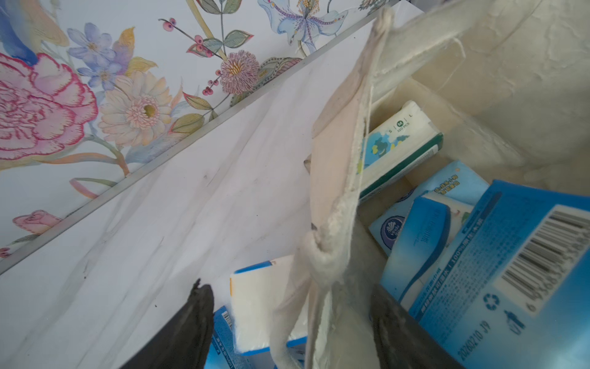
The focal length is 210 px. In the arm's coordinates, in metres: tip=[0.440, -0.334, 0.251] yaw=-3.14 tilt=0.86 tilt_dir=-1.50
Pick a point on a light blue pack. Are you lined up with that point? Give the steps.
Light blue pack: at (501, 305)
Where the gripper would land if lowered straight down: (304, 278)
Error right in the image ~ 0.106 m
Error up in the image ~ -0.005 m
Image right, in the arm's axes = (cos(yaw), sin(yaw)) = (cos(-3.14), sin(-3.14)) = (-1.000, -0.002)
Image up, in the arm's axes = (-sin(yaw), cos(yaw)) = (0.002, -1.000)
Move = error right * image right + error up * image up = 0.106 * (-1.000, -0.002) + (-0.005) * (0.002, -1.000) = (-0.106, 0.005) m
Target = tip + move = (0.440, -0.334) + (-0.106, 0.005) = (0.334, -0.329) m
Distance to move = sqrt((-0.106)**2 + 0.005**2) = 0.106 m
Lined up (within 0.02 m)? 0.106 >= 0.02, so no
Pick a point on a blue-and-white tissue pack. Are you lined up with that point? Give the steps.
Blue-and-white tissue pack: at (455, 182)
Where the gripper would land if lowered straight down: (304, 278)
Error right in the image ~ 0.170 m
Error up in the image ~ 0.094 m
Image right, in the arm's axes = (cos(yaw), sin(yaw)) = (cos(-3.14), sin(-3.14)) = (-1.000, -0.002)
Image up, in the arm's axes = (-sin(yaw), cos(yaw)) = (0.002, -1.000)
Move = error right * image right + error up * image up = 0.170 * (-1.000, -0.002) + 0.094 * (0.002, -1.000) = (-0.170, -0.094) m
Target = tip + move = (0.440, -0.334) + (-0.170, -0.094) = (0.270, -0.428) m
Distance to move = sqrt((-0.170)**2 + (-0.094)**2) = 0.194 m
Lined up (within 0.02 m)? 0.194 >= 0.02, so no
